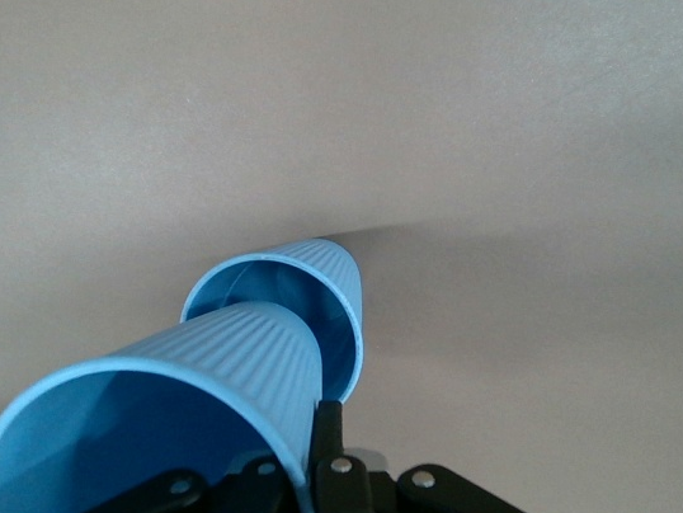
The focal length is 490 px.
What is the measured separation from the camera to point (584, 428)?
1.021ft

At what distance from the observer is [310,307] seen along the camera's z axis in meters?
0.308

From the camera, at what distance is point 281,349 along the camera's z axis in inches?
6.10

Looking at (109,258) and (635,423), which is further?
(109,258)

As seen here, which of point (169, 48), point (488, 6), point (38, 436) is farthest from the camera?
point (169, 48)

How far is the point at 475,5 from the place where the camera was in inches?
10.42

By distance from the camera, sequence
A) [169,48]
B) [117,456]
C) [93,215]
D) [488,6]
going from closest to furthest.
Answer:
[117,456], [488,6], [169,48], [93,215]

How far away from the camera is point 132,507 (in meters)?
0.103

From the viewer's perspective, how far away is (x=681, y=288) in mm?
281

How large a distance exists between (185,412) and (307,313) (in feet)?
0.410

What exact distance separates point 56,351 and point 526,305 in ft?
1.088

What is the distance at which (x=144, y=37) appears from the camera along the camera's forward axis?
11.77 inches

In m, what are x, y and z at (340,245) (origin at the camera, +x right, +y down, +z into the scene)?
(0.000, -0.007, 0.308)

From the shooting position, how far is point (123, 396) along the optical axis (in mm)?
168

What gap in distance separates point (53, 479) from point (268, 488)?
0.071 metres

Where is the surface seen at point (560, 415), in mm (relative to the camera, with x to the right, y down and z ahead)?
(140, 102, 312)

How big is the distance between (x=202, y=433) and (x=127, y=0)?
0.259m

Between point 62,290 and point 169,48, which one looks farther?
point 62,290

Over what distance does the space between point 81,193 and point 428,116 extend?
234 mm

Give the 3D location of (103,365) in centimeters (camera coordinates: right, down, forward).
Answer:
(-5.5, 2.5, 11.4)

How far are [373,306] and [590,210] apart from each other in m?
0.141

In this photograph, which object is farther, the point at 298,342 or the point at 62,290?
the point at 62,290

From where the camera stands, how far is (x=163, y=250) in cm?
33.0
